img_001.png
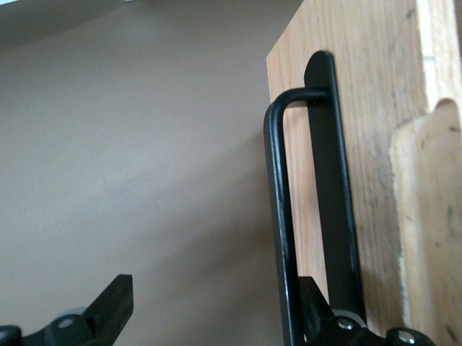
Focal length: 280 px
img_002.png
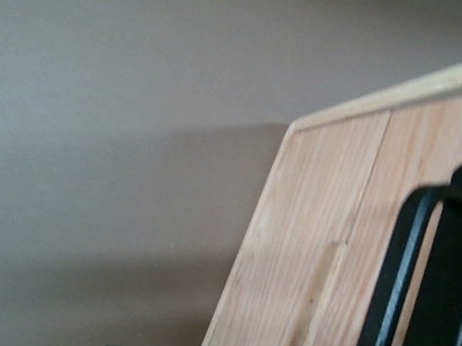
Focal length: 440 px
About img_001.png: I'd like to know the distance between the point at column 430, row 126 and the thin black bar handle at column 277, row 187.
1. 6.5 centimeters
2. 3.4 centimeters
1
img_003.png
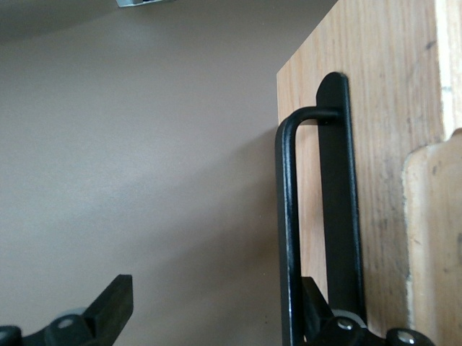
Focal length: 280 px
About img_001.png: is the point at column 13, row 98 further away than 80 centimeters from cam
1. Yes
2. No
2
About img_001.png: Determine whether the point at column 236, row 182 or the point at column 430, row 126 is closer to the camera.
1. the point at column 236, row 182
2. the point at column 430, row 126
2
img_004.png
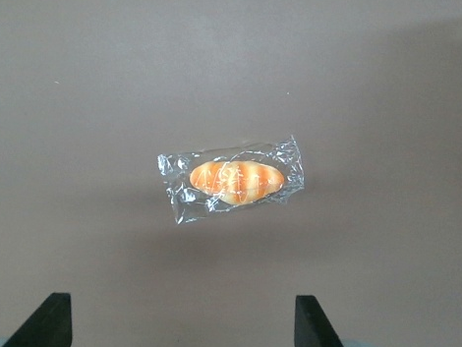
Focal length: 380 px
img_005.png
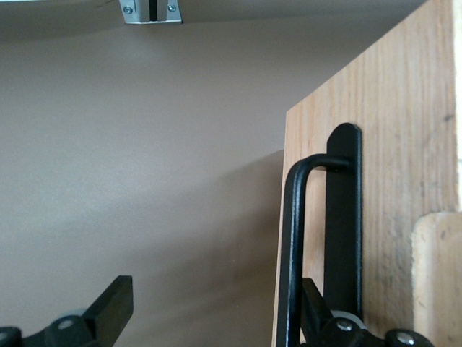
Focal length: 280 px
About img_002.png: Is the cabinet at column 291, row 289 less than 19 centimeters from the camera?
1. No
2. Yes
1
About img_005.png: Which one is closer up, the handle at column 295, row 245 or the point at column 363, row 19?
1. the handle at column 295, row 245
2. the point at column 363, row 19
1
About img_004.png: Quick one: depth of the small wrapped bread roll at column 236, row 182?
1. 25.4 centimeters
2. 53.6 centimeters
2
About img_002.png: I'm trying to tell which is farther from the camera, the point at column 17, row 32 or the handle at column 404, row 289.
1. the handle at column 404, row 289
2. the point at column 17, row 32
2
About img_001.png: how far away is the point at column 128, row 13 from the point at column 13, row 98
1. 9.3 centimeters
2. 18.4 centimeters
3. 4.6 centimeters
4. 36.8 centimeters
2
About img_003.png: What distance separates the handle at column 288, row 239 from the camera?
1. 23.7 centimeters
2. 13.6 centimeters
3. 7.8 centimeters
2
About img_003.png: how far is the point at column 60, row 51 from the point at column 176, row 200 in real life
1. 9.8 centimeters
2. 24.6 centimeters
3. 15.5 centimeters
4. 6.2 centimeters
2
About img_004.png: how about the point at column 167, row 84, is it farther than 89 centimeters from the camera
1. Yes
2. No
2
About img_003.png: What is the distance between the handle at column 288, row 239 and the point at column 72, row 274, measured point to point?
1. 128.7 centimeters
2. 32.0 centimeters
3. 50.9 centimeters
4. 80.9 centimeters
2
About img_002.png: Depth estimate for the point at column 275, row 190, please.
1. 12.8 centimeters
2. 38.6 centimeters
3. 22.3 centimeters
2
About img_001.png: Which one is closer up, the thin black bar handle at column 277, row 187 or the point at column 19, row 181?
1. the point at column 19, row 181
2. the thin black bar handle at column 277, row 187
2
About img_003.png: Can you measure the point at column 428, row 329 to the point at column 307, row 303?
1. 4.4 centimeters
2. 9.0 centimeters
1
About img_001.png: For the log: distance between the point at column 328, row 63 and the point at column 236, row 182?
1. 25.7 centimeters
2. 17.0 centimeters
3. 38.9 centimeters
1
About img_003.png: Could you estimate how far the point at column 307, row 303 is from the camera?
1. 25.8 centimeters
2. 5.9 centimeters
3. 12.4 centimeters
3
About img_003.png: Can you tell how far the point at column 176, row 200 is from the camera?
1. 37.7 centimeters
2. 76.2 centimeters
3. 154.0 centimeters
1
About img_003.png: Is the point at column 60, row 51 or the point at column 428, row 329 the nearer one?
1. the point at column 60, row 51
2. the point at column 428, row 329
2
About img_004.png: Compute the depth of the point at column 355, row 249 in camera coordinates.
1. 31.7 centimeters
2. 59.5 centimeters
2
